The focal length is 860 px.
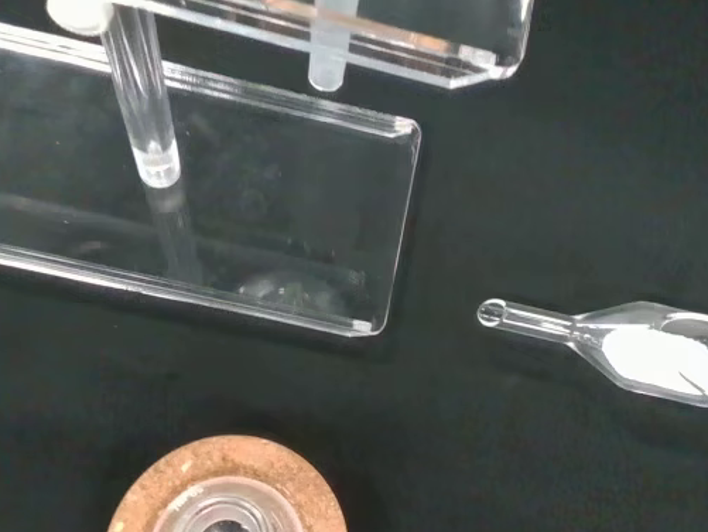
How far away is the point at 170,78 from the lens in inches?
14.22

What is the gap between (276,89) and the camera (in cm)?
36.6

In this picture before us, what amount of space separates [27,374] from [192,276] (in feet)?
0.224

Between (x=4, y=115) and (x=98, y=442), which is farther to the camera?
(x=4, y=115)

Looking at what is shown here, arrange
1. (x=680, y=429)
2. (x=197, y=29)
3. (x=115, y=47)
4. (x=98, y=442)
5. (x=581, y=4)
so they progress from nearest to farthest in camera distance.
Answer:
(x=115, y=47) → (x=98, y=442) → (x=680, y=429) → (x=197, y=29) → (x=581, y=4)

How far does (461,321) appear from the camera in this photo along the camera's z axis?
34.2 centimetres

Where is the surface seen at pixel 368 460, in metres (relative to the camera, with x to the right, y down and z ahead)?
(0.005, 0.072, 0.319)

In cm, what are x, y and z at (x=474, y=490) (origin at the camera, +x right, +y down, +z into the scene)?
(4.5, 8.4, 32.0)

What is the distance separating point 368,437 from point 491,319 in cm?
6.9

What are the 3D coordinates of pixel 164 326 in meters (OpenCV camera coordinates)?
(-0.071, 0.023, 0.327)

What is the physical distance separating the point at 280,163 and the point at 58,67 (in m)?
0.097

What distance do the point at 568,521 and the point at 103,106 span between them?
24.3 centimetres

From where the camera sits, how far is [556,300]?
34.9 centimetres

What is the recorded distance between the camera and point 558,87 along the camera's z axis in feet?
1.256

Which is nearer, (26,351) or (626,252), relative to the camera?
(26,351)

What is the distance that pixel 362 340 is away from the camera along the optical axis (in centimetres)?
33.4

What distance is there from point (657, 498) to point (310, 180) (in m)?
0.184

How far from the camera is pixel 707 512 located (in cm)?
32.7

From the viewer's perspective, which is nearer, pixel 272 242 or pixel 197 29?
pixel 272 242

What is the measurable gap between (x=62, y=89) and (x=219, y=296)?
0.107m

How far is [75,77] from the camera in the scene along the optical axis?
0.357 m

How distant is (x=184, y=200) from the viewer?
1.130 feet

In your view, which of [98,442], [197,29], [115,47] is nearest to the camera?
[115,47]
